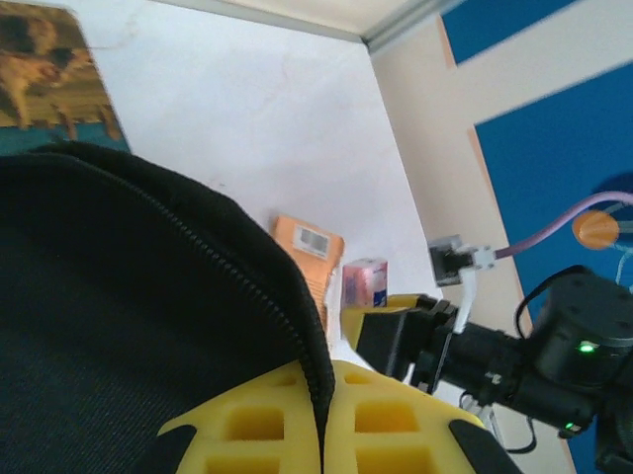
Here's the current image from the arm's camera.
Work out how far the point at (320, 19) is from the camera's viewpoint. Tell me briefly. Estimated at 66.0 centimetres.
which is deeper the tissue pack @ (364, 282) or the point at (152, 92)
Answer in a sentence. That's the point at (152, 92).
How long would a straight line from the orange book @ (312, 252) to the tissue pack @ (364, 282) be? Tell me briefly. Around 15.6 centimetres, point to point.
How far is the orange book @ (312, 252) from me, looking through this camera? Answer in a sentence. I'd say 50.4 centimetres.
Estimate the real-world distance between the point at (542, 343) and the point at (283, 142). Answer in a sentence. I'd say 39.9 centimetres.
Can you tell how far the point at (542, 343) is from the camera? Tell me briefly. Somewhere near 26.4 centimetres.
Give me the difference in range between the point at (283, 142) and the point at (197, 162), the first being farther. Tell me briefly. Roughly 10.0 centimetres farther from the camera.
